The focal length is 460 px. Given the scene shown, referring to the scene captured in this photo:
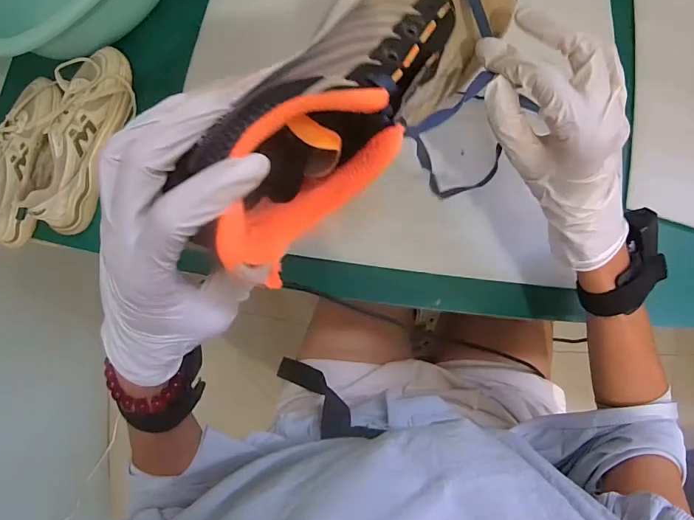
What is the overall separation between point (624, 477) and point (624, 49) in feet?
1.500

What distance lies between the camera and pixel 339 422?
0.459 m

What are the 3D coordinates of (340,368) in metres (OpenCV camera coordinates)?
(-0.009, 0.147, 0.600)

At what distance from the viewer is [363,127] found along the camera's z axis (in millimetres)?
224

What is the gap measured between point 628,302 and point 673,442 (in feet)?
0.410

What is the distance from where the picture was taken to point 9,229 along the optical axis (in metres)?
0.489

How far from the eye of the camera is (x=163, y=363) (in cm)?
24.0

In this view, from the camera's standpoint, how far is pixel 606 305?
297 mm

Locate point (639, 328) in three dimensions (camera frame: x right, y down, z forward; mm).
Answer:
(225, 59, 297)

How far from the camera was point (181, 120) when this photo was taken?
0.198 metres

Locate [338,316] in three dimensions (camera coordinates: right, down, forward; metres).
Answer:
(-0.011, 0.075, 0.597)

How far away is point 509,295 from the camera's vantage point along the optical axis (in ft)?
1.428

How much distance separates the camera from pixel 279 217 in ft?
0.780

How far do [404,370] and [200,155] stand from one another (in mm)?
458

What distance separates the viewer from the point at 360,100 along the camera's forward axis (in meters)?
0.189
